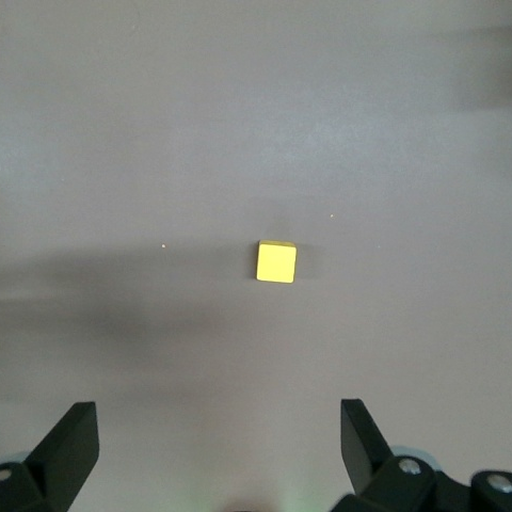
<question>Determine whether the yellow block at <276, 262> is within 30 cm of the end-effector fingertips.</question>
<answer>no</answer>
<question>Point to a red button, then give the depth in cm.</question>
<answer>I don't see any red button in this image.</answer>
